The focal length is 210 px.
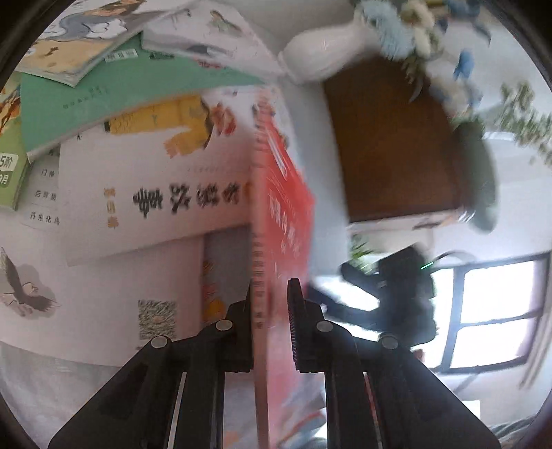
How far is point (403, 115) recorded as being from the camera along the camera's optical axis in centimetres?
30.6

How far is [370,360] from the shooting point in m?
0.061

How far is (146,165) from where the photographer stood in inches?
3.87

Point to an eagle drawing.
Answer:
[25,287]

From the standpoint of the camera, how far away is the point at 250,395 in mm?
150

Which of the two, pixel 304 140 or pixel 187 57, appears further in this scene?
pixel 304 140

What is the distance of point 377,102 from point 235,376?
0.495 m

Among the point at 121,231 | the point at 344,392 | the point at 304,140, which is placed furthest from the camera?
the point at 304,140

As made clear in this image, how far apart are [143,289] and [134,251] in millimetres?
22

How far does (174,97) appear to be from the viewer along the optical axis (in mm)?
111

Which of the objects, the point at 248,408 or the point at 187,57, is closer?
the point at 187,57

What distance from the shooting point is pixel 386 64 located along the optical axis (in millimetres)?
312

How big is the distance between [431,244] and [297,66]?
1.392 m

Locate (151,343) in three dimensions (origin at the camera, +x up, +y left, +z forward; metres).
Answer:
(-0.044, 0.048, 0.064)

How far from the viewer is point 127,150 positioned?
0.294 feet

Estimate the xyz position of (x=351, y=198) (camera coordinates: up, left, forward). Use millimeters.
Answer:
(60, -148, 388)

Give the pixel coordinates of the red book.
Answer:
(282, 221)

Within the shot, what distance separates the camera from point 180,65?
11.2cm

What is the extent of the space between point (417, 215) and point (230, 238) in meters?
0.320
